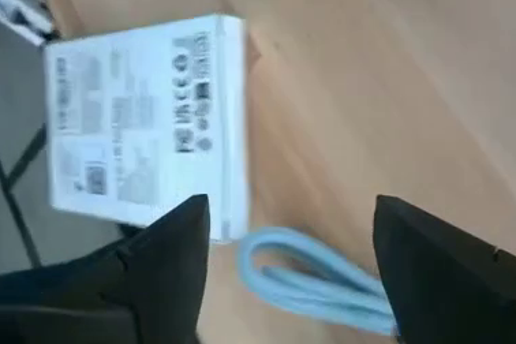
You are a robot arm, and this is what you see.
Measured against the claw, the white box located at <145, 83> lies left.
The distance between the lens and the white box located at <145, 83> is 18.6 centimetres.
